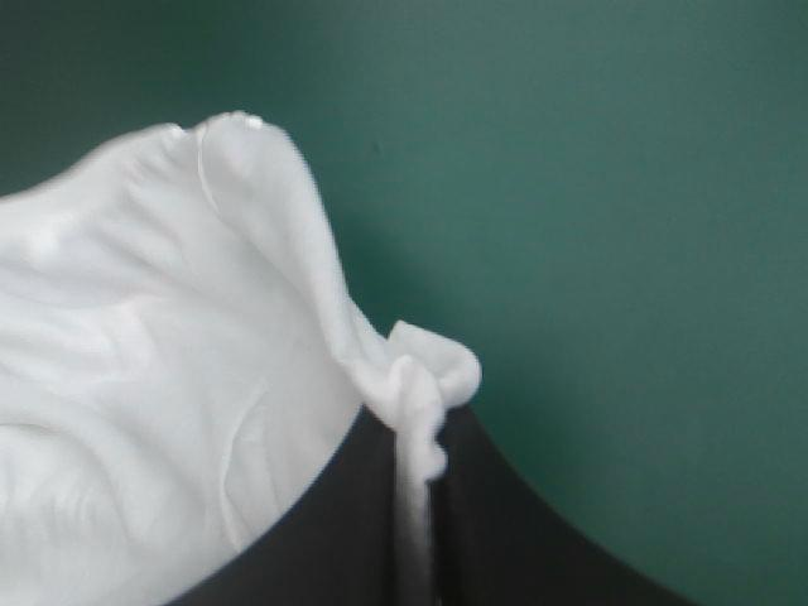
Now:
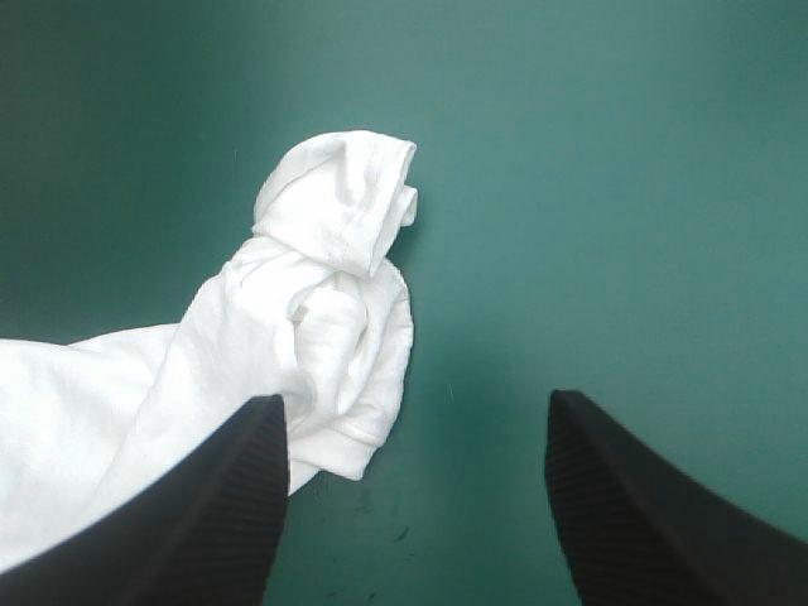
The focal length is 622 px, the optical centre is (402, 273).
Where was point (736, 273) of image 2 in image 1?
out of view
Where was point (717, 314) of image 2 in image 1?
[795, 214]
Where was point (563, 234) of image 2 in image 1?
[622, 134]
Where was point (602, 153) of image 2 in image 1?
[664, 46]
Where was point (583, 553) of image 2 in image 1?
on the gripper
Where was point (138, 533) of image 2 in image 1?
on the gripper
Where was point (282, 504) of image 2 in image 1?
on the gripper
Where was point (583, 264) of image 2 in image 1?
[644, 165]
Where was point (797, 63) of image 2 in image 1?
out of view
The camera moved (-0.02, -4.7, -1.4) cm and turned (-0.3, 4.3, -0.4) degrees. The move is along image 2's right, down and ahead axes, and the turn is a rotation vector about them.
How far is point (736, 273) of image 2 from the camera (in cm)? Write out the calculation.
Same point in image 1: out of view, so can't triangulate
Estimated depth ≈ 31.0 cm
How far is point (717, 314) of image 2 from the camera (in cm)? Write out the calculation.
Same point in image 1: (795, 214)
Lens distortion: small
Corrected for the turn = (795, 214) rotated by (0.3, -4.3, 0.4) degrees = (733, 216)
Parallax in y = 216 − 314 = -98 px
Pixels from centre = 216 − 273 = -57 px
Depth = (focal length × move down − pixels from centre × move ahead) / parallax = (622 × (-4.7) − (-57) × (-1.4)) / (-98) = (-2923.4 − 79.8) / (-98) = -3003.2 / (-98) = 30.6 cm
